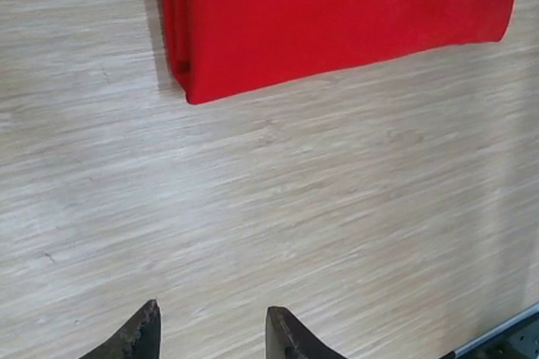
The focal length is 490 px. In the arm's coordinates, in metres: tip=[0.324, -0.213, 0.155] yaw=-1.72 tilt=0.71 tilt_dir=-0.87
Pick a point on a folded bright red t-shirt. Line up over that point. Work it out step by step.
Folded bright red t-shirt: pixel (326, 6)
Spot straight below the gripper: (88, 201)
Offset right in the picture ≈ 0.137 m
Offset up in the picture ≈ 0.100 m
Picture right, in the arm's axes = (cos(yaw), sin(yaw)) = (cos(-1.72), sin(-1.72)) = (-0.149, -0.989)
Picture up, in the arm's axes = (-sin(yaw), cos(yaw)) = (0.989, -0.149)
Move = offset right × picture right + offset up × picture up = 0.137 × (-0.149, -0.989) + 0.100 × (0.989, -0.149) = (0.078, -0.150) m
Target = tip + move = (0.324, -0.213) + (0.078, -0.150) = (0.402, -0.363) m
Distance to move = √(0.078² + (-0.150)²) = 0.169 m
Lined up to begin with (within 0.02 m)? 0.169 ≥ 0.02, so no
